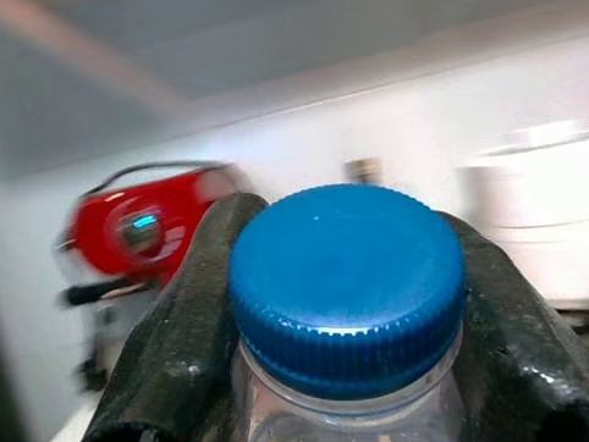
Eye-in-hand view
need width of the blue cap
Report lengths in mm.
29
If I'm looking through this camera, how far away is the blue cap (mm)?
61
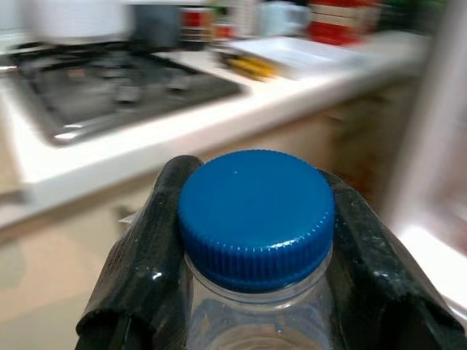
If I'm looking through this camera, how far away is the blue cap (mm)?
63
